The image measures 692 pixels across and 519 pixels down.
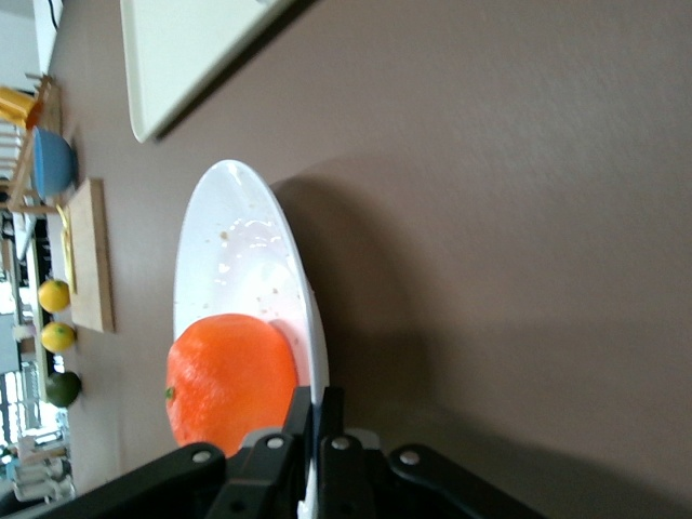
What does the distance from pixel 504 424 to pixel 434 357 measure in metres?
0.036

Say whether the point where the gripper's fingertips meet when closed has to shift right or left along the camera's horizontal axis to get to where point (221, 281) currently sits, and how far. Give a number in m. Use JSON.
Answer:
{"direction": "left", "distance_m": 0.071}

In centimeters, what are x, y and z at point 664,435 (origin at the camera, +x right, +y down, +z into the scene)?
(8.6, 4.7, 11.3)

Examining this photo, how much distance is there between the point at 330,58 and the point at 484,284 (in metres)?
0.138

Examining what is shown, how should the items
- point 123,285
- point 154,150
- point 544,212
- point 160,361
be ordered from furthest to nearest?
point 123,285, point 160,361, point 154,150, point 544,212

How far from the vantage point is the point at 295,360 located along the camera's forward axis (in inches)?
8.08

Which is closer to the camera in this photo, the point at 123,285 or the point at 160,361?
the point at 160,361

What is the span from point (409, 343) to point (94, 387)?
0.872 metres

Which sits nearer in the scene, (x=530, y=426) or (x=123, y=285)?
(x=530, y=426)

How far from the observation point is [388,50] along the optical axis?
0.180m

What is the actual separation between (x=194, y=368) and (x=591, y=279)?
16.0 cm

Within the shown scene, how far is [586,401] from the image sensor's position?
127 mm

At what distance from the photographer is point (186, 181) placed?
36.8 cm

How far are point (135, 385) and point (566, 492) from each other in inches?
22.20

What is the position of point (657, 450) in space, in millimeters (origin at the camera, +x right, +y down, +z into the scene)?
(85, 52, 114)

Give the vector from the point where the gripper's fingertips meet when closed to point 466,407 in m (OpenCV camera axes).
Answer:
(0.056, -0.004, -0.003)

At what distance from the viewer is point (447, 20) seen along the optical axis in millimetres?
157

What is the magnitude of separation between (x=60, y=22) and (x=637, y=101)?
3.593 feet

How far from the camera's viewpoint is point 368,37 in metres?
0.189

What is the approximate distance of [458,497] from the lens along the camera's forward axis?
0.310ft

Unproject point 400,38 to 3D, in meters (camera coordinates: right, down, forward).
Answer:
(0.022, -0.093, 0.174)

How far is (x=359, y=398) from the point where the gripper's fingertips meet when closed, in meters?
0.046

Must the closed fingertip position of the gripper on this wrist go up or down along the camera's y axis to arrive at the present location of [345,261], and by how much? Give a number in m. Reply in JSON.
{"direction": "up", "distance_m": 0.060}

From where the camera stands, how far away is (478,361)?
156 mm

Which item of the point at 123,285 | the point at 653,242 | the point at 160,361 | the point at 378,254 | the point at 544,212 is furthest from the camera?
the point at 123,285

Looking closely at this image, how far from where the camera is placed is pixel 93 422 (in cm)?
87.4

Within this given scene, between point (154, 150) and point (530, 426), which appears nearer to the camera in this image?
point (530, 426)
